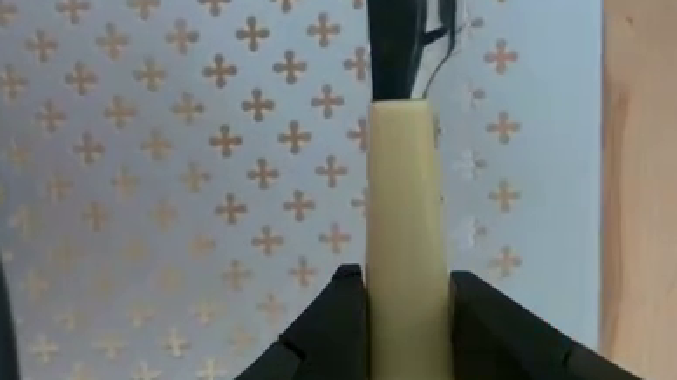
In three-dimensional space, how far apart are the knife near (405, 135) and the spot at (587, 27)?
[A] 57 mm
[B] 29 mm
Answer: A
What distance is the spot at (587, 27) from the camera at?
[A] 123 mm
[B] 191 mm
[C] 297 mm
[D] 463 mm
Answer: A
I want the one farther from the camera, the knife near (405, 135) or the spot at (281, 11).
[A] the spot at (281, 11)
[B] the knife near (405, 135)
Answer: A
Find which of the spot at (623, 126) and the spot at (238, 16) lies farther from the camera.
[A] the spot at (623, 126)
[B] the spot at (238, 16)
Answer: A
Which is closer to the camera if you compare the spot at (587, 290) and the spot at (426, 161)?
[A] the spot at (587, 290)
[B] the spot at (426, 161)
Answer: B
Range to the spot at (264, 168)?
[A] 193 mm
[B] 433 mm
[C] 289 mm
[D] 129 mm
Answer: D
